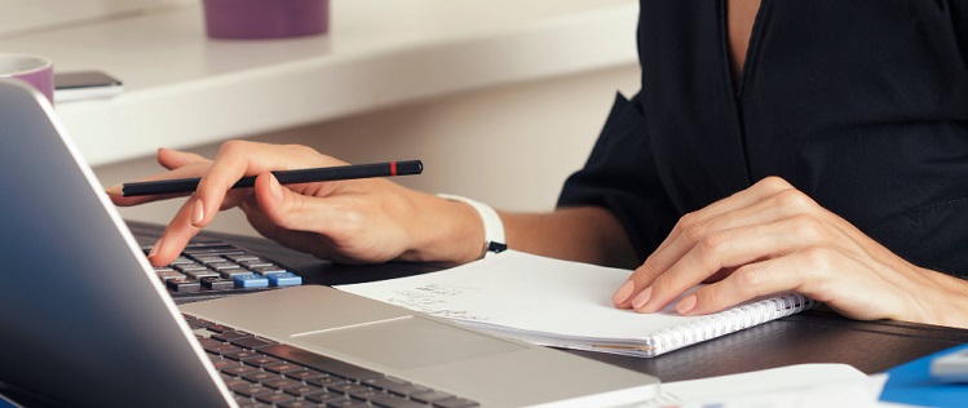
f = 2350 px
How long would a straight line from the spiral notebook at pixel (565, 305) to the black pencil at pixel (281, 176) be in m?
It's about 0.2 m.
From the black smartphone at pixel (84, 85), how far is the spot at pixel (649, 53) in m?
Straight line: 0.4 m.
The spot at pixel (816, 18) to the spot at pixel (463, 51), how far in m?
0.5 m
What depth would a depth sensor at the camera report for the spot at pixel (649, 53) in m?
1.6 m from the camera.
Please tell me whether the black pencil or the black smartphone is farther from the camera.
It's the black smartphone.
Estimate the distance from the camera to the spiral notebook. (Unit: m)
I'd say 1.2 m.
